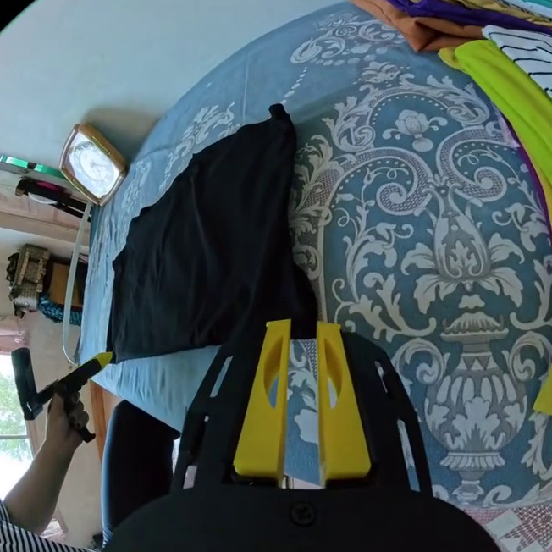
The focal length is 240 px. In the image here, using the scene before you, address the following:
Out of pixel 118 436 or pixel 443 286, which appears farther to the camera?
pixel 118 436

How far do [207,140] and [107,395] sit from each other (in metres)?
3.399

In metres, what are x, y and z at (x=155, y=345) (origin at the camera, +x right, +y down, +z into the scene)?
(-0.229, 0.118, 0.405)

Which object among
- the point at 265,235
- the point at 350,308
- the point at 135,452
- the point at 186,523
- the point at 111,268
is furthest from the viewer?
the point at 111,268

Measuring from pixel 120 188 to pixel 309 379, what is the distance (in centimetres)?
130.6

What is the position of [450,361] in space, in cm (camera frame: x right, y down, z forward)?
(13.1, 5.8, 13.8)

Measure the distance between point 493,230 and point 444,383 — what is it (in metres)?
0.133

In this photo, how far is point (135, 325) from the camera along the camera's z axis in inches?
19.72

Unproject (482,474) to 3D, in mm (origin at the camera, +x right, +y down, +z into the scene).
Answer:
(150, 136, 87)

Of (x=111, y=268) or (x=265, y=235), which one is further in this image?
(x=111, y=268)

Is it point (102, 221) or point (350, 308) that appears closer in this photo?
point (350, 308)

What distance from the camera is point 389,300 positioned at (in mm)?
184

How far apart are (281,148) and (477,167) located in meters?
0.237

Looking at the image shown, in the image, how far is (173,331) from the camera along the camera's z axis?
1.197 feet

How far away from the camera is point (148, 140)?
93.7cm

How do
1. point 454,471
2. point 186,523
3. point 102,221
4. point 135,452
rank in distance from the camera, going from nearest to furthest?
point 186,523
point 454,471
point 135,452
point 102,221

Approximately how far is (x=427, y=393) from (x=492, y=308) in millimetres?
84

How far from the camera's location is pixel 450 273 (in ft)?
0.523

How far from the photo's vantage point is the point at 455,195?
6.77 inches

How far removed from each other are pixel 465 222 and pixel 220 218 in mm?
312

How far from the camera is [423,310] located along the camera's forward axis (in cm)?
16.5

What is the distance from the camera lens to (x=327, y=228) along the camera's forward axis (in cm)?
24.7

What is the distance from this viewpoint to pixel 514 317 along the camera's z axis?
0.117 meters
